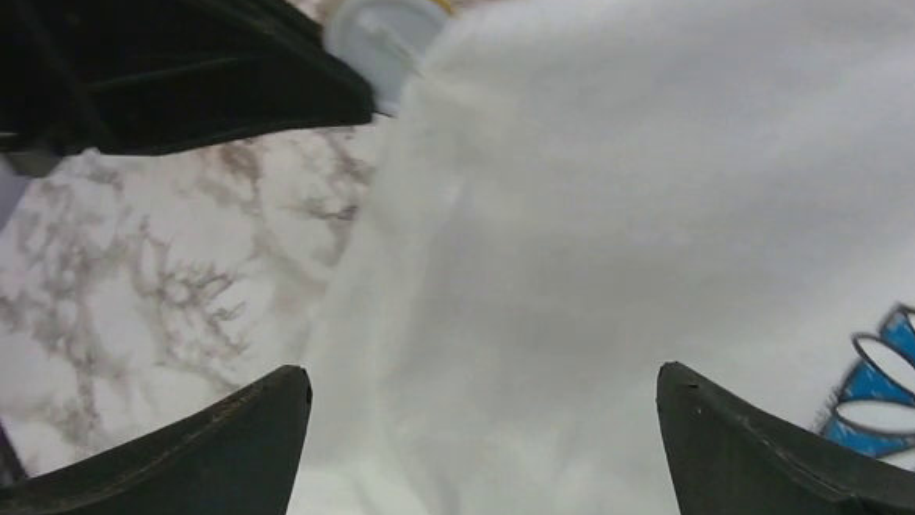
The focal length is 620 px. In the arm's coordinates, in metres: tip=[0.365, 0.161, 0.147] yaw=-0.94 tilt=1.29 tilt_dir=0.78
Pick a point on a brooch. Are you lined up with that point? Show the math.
Brooch: pixel (380, 22)
Where the gripper would land if it went straight down: (635, 448)
Error right in the image ~ -0.017 m
Error up in the image ~ 0.097 m
Image right, in the arm's axes = (cos(yaw), sin(yaw)) = (cos(-0.94), sin(-0.94)) = (0.590, -0.808)
Image up, in the arm's axes = (-sin(yaw), cos(yaw)) = (0.808, 0.590)
Move = error right * image right + error up * image up = -0.017 * (0.590, -0.808) + 0.097 * (0.808, 0.590) = (0.068, 0.071) m
Goal = tip + move = (0.365, 0.161) + (0.068, 0.071) = (0.433, 0.232) m
Length of the move = sqrt(0.068**2 + 0.071**2) = 0.098 m
Lined up (within 0.02 m)? 0.098 >= 0.02, so no
